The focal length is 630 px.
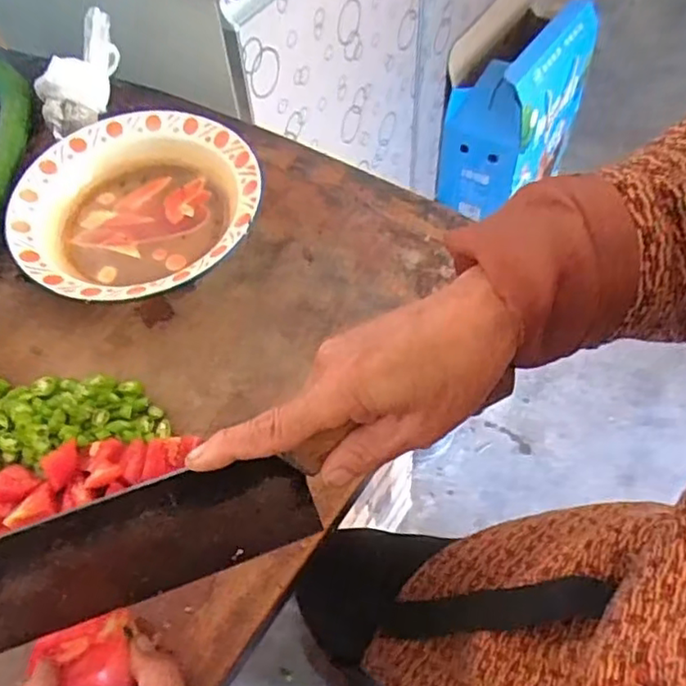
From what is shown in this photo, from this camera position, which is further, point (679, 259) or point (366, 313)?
point (366, 313)

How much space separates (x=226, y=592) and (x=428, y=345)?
0.22m

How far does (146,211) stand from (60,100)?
6.14 inches

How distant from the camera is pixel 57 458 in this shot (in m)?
0.41

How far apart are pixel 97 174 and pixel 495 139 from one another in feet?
2.68

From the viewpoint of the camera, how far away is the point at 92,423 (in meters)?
0.44

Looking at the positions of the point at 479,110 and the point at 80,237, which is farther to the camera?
the point at 479,110

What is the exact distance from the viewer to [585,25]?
1191mm

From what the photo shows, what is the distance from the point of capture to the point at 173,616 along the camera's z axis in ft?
1.22

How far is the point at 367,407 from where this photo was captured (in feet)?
0.90

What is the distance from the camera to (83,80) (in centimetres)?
62.8

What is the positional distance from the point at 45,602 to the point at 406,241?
0.38 metres

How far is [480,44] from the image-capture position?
123.1cm

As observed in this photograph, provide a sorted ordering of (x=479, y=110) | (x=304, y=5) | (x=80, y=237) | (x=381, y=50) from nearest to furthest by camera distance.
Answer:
(x=80, y=237), (x=304, y=5), (x=381, y=50), (x=479, y=110)

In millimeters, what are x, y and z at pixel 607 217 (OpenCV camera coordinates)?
(117, -54, 298)

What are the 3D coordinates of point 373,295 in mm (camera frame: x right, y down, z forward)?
(23, -35, 513)

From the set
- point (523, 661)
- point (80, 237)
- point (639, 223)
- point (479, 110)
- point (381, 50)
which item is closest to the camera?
point (639, 223)

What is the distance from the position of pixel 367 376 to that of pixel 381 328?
2.8 centimetres

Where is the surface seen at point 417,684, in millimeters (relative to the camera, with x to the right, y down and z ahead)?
(58, 269, 473)

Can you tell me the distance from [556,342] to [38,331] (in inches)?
15.70

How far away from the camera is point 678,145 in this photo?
1.073 ft

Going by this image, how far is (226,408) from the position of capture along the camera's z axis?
18.02 inches
